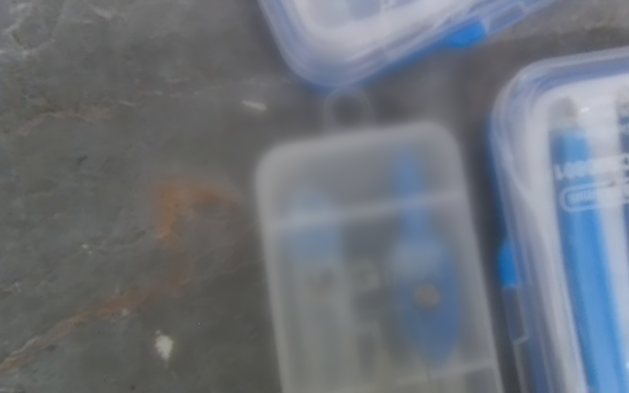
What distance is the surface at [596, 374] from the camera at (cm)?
The depth is 9.7 cm.

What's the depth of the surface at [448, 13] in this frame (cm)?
Somewhere near 10.7 cm.

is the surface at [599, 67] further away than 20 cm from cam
no

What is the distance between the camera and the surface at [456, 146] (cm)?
Close to 11.6 cm.

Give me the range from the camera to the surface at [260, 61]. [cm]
I'd say 12.2 cm.

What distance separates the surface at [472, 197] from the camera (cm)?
Roughly 11.7 cm from the viewpoint.

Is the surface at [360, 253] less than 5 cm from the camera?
no

